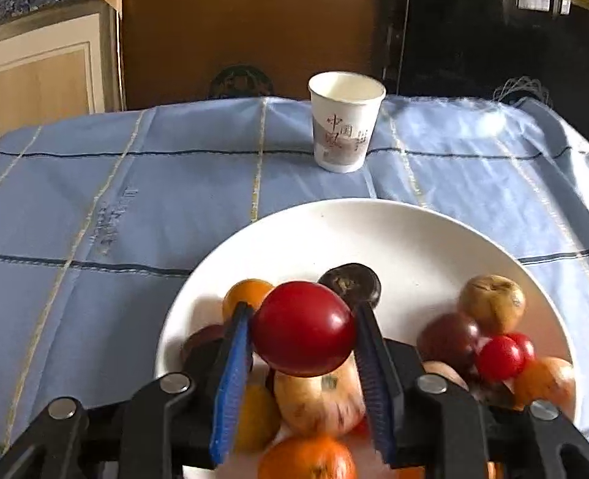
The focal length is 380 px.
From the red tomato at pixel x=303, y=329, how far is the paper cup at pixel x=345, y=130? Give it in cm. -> 26.3 centimeters
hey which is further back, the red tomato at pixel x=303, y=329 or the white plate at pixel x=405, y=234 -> The white plate
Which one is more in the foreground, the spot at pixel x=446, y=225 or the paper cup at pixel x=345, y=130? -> The spot at pixel x=446, y=225
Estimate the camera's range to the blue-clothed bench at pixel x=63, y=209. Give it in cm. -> 32.0 centimeters
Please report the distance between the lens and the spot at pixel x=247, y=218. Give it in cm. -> 32.2 centimeters
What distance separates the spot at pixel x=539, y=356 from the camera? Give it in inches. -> 8.0 inches
